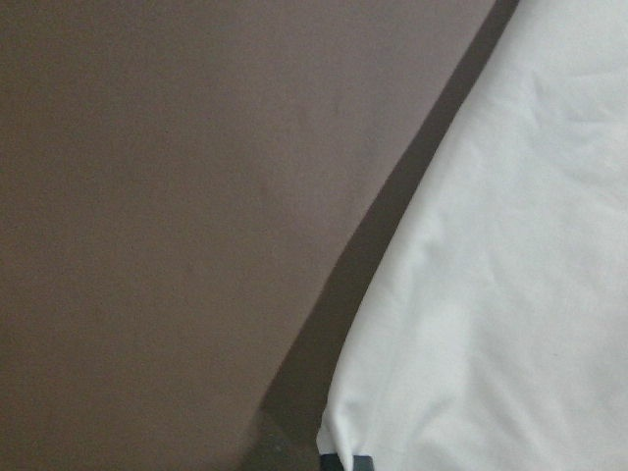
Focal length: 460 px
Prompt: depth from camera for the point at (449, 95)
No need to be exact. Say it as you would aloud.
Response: seventeen centimetres

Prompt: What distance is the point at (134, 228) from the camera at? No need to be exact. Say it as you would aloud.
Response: sixteen centimetres

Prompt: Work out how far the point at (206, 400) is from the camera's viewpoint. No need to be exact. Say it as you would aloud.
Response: seventeen centimetres

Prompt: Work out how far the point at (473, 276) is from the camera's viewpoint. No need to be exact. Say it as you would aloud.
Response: seventeen centimetres

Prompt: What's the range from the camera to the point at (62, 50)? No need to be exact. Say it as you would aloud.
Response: fifteen centimetres

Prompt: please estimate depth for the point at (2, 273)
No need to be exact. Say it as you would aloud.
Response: fifteen centimetres

